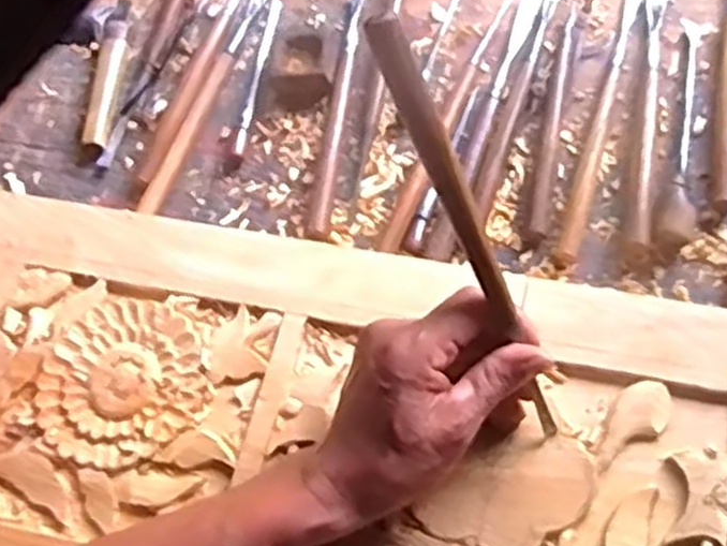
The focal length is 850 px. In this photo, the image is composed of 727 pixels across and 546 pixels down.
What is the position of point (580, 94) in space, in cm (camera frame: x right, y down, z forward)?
(16.8, -13.7, 63.4)

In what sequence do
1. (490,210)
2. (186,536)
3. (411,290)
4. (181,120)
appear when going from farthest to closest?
(181,120) → (490,210) → (411,290) → (186,536)

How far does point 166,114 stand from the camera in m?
0.701

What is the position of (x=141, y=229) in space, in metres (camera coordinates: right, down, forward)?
(-0.153, -0.032, 0.617)

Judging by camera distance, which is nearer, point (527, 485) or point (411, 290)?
point (527, 485)

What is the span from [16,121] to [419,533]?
0.487m

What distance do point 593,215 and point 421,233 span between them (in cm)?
12.5

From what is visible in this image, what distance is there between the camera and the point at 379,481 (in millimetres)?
443

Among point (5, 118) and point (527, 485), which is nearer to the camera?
point (527, 485)

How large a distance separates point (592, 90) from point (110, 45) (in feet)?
1.328

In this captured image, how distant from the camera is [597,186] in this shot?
1.963 feet

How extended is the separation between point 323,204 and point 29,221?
0.203m

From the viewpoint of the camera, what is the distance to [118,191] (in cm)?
70.6

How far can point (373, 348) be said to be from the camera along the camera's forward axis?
1.451 feet

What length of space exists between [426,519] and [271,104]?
35.2 cm

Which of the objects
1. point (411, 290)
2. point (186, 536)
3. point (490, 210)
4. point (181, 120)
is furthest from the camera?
point (181, 120)

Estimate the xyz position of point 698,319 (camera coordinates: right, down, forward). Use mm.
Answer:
(203, 28, 494)

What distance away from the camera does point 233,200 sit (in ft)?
2.205

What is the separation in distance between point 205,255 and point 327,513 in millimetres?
223

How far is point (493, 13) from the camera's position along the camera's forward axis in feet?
2.213

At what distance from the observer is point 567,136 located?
0.626 meters

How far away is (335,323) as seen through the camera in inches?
21.72

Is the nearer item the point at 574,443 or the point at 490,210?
the point at 574,443
